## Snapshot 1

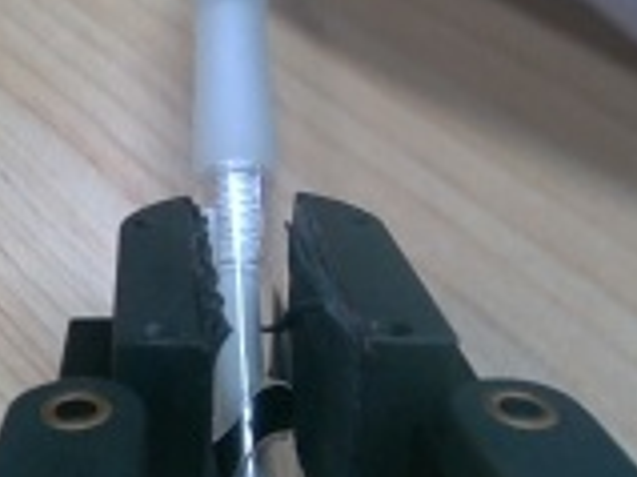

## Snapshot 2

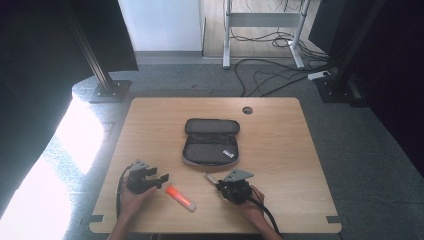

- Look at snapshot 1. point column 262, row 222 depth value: 9.9 cm.
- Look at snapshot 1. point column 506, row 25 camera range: 15.9 cm.
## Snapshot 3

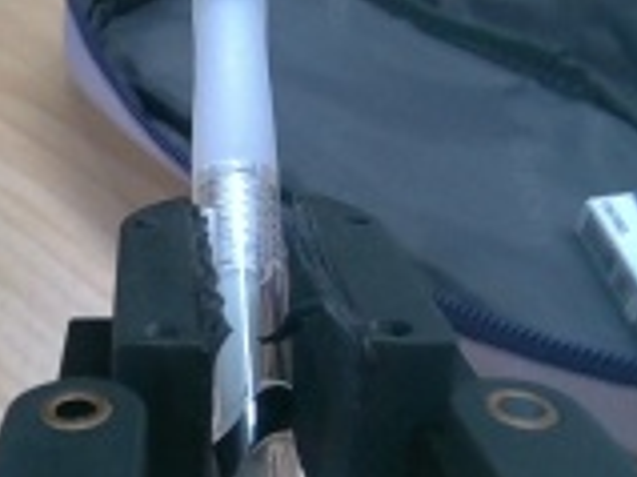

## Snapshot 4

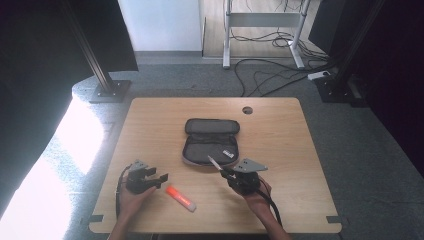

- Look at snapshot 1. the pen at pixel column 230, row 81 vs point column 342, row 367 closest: Point column 342, row 367.
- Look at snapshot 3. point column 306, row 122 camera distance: 24.6 cm.
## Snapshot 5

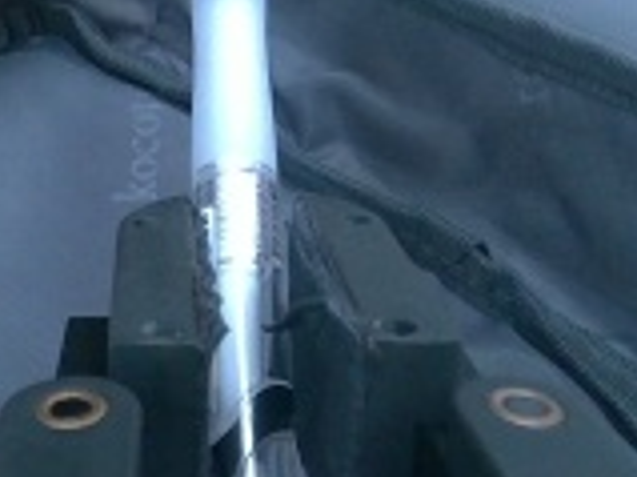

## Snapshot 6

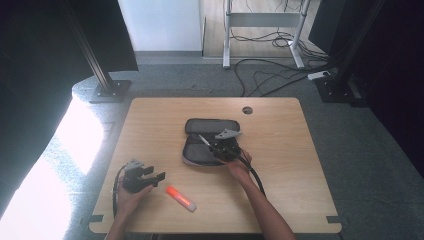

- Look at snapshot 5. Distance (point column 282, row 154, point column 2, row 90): 6.3 cm.
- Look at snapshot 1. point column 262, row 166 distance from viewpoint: 10.5 cm.
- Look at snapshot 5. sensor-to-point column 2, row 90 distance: 18.0 cm.
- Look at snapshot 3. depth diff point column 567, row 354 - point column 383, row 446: 8.6 cm.
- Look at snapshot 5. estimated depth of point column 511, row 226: 16.7 cm.
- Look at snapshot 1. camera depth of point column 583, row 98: 15.1 cm.
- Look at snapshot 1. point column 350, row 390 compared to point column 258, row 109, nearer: Point column 350, row 390.
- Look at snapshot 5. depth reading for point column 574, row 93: 15.5 cm.
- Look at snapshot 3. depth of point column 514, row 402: 7.5 cm.
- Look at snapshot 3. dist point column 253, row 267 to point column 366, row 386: 2.4 cm.
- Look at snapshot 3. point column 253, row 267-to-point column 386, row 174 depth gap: 14.1 cm.
